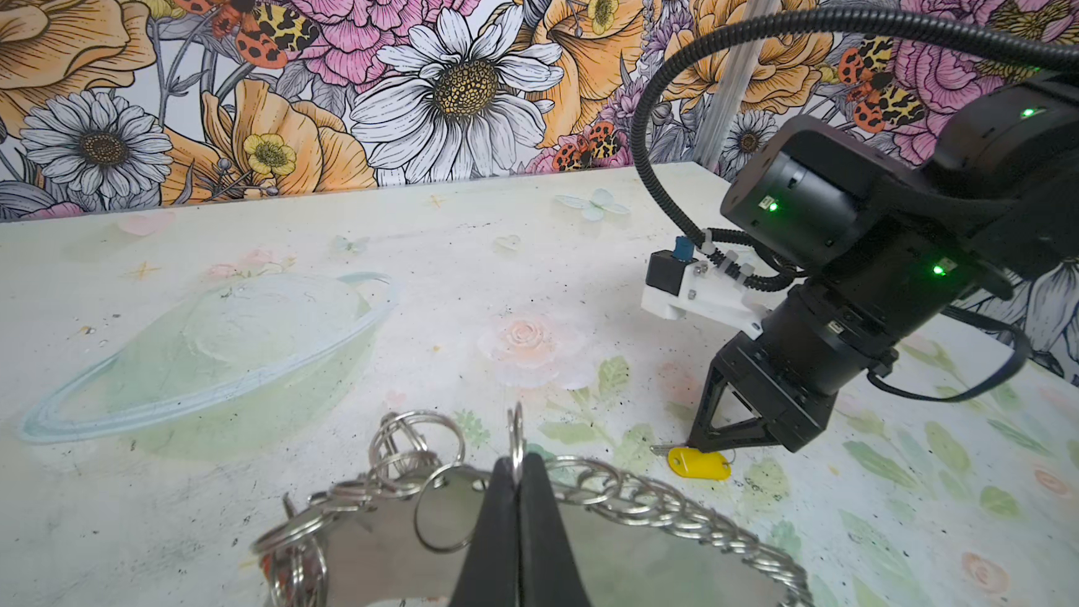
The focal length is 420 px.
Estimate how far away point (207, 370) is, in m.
0.34
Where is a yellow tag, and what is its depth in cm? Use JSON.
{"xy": [700, 462], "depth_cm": 32.6}
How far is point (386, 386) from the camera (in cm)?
35.0
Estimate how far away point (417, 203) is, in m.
0.60
